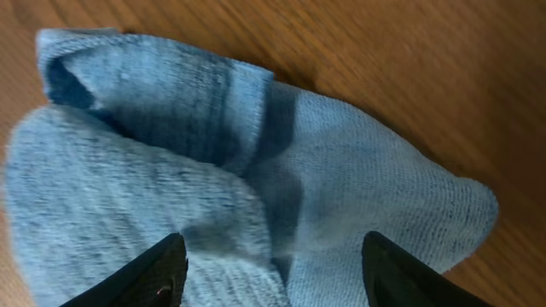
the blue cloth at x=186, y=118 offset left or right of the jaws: Left: 3.8 cm.
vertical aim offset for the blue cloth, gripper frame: Up: 3.3 cm.
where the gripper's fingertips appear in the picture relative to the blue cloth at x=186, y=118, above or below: Below.
